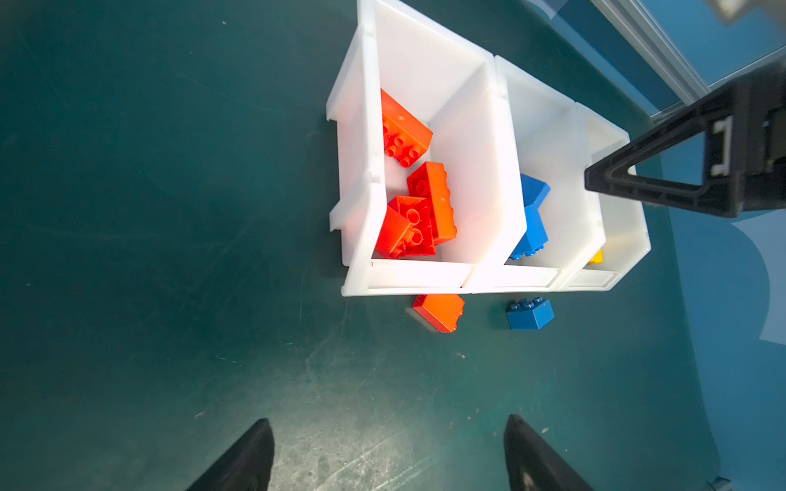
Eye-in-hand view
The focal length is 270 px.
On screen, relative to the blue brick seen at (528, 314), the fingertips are lower.
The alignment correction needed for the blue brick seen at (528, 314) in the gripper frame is 14cm to the right and 8cm down.
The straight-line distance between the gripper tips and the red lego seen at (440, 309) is 15cm.
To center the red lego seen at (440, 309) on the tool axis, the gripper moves 5cm to the right and 5cm down.
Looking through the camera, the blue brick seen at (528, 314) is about 28cm away.
